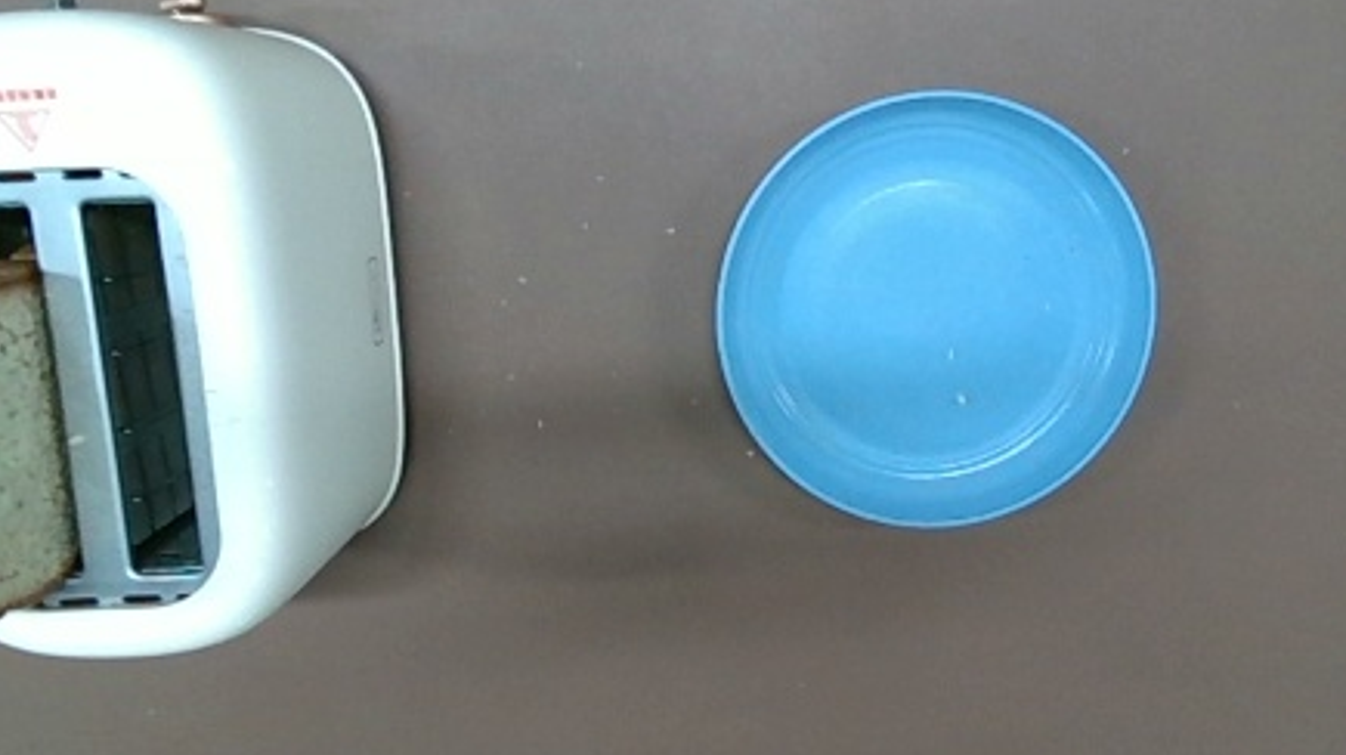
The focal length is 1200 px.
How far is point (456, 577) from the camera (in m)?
0.58
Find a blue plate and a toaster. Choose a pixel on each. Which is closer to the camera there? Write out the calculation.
Blue plate: at (939, 273), depth ~ 55.3 cm
Toaster: at (184, 159), depth ~ 38.6 cm
Comparison: 38.6 < 55.3
Answer: toaster
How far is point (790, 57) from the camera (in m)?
0.54
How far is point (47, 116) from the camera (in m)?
0.38
